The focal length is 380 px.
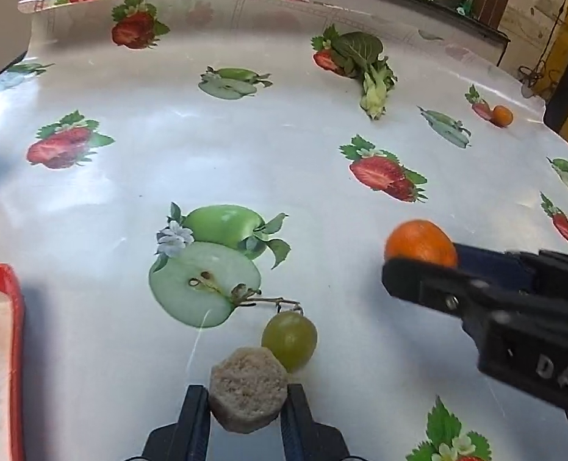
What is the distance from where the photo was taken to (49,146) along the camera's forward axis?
265 millimetres

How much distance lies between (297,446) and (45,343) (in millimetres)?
142

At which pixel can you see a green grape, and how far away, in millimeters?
(290,339), 163 millimeters

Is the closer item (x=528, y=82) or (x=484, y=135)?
(x=484, y=135)

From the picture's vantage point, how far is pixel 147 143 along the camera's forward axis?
0.932 feet

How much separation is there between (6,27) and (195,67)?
112.5 centimetres

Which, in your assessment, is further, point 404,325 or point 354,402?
point 404,325

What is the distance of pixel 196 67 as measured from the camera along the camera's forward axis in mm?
411

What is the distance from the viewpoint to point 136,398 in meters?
0.147

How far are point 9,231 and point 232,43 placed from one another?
1.234 feet

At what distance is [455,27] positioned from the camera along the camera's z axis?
3.636ft

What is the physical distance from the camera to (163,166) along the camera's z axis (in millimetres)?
266

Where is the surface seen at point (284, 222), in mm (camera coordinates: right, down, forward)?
(0, -5, 246)

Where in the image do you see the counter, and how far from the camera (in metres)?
(324, 217), 0.258 metres

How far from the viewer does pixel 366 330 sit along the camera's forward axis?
0.200 metres

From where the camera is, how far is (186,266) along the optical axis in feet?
0.677

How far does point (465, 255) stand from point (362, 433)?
0.338 feet

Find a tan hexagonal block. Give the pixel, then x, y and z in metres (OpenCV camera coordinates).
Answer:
[249,397], at (-0.009, 0.048, 0.099)

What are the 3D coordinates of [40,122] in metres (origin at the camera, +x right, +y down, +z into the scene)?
(-0.220, -0.112, 0.289)

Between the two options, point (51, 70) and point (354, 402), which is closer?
point (354, 402)
